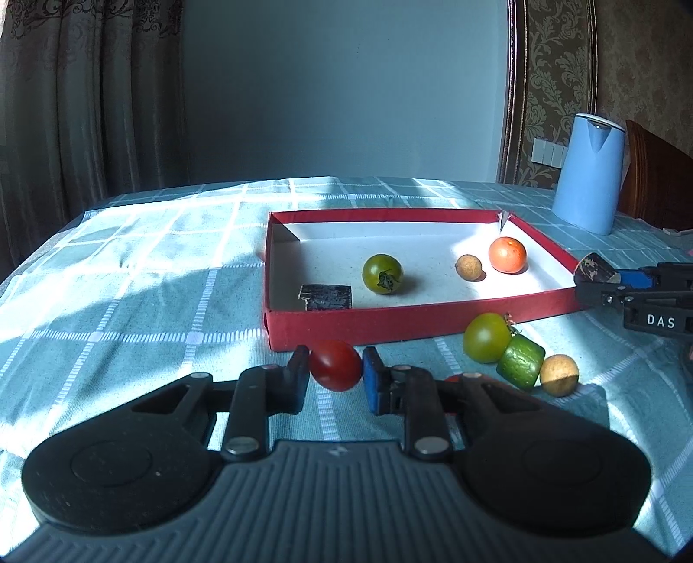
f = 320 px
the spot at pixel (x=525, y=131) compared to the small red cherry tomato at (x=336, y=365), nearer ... The small red cherry tomato at (x=336, y=365)
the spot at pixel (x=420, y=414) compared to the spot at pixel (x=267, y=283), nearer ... The spot at pixel (x=420, y=414)
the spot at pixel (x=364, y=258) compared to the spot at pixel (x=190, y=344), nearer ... The spot at pixel (x=190, y=344)
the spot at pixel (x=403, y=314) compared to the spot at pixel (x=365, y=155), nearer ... The spot at pixel (x=403, y=314)
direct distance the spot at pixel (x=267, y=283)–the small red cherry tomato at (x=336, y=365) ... 10.7 cm
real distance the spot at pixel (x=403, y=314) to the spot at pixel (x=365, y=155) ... 103.7 cm
